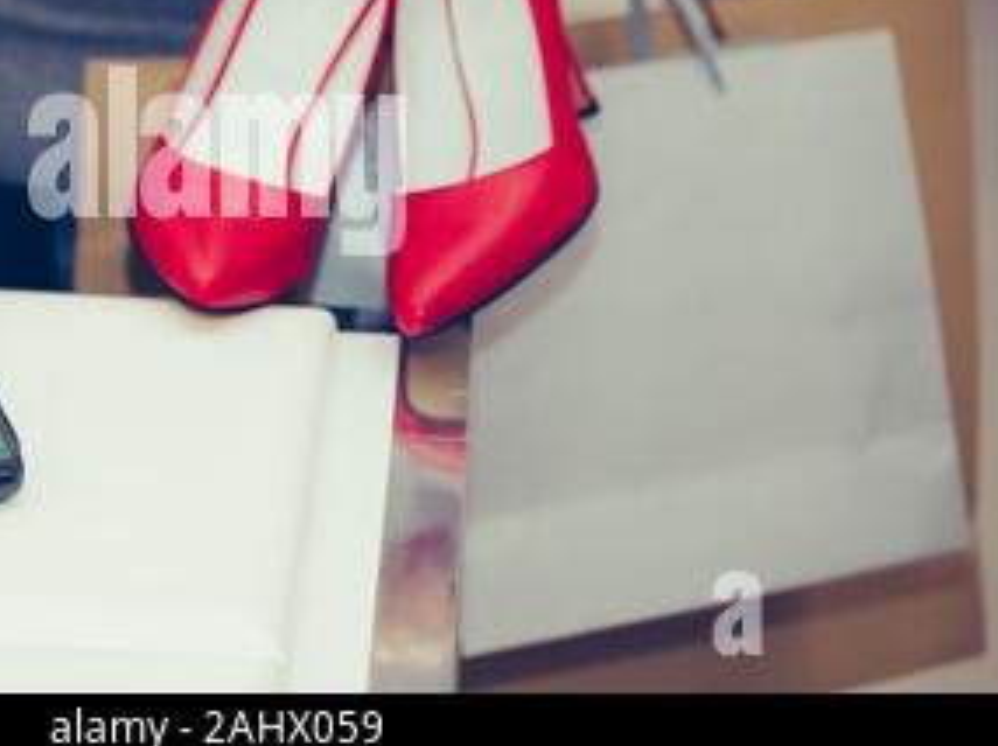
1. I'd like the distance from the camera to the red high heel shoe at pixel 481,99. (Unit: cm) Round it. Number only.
160
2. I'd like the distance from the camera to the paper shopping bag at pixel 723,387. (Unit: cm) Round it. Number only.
174
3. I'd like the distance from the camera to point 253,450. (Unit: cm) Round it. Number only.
144
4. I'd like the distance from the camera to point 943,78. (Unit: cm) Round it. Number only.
186
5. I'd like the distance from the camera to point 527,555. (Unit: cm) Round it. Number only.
172
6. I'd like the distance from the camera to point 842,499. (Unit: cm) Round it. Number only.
178
